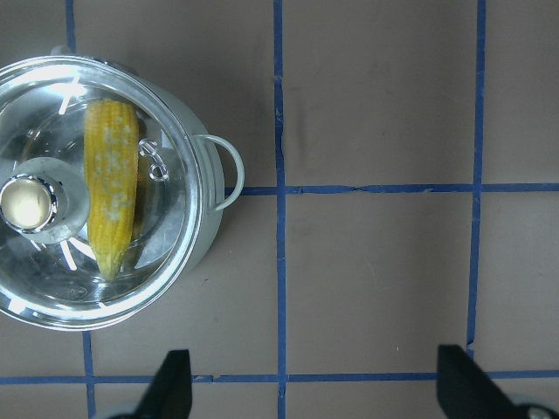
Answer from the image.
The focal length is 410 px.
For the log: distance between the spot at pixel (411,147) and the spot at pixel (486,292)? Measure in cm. Straight line: 20.3 centimeters.
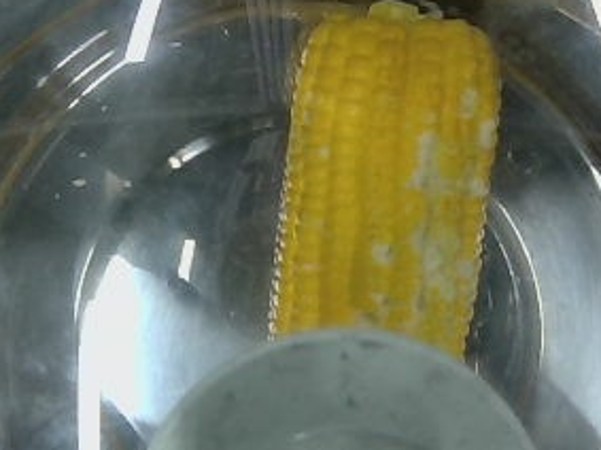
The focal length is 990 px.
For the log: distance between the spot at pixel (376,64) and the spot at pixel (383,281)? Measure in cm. Straight line: 5.0 centimeters.
